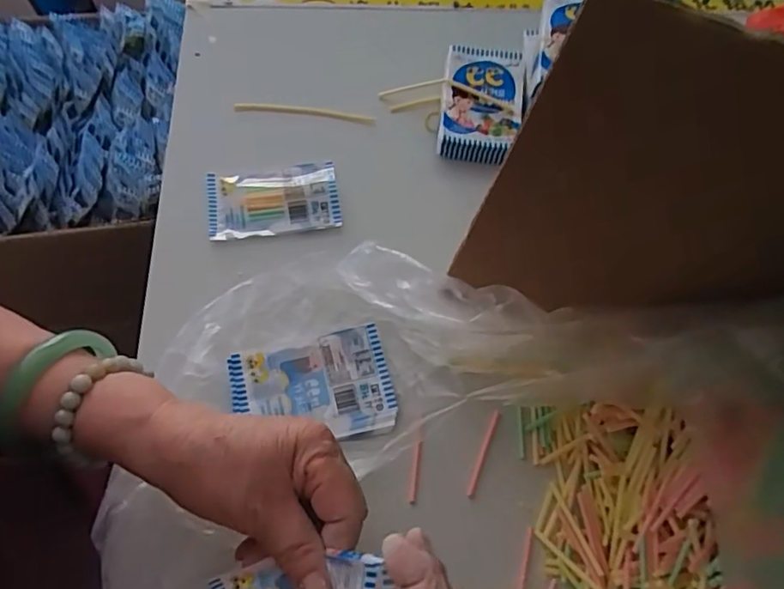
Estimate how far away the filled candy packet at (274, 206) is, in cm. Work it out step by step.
Endpoints: (208, 208), (339, 195)
Actual size ~ 10.6 cm
Apparent size = sqrt((339 - 208)**2 + (208 - 195)**2) = 132 px
Focal length ~ 570 px
Distance = focal length * actual size / apparent size = 570 * 10.6 / 132 = 45.8 cm
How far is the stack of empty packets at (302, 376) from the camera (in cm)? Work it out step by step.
Endpoints: (231, 410), (390, 374)
Actual size ~ 11.2 cm
Apparent size = sqrt((390 - 231)**2 + (410 - 374)**2) = 163 px
Distance = focal length * actual size / apparent size = 570 * 11.2 / 163 = 39.2 cm
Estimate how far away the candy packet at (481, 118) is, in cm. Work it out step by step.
Endpoints: (480, 47), (480, 163)
Actual size ~ 10.1 cm
Apparent size = 163 - 47 = 116 px
Distance = focal length * actual size / apparent size = 570 * 10.1 / 116 = 49.6 cm
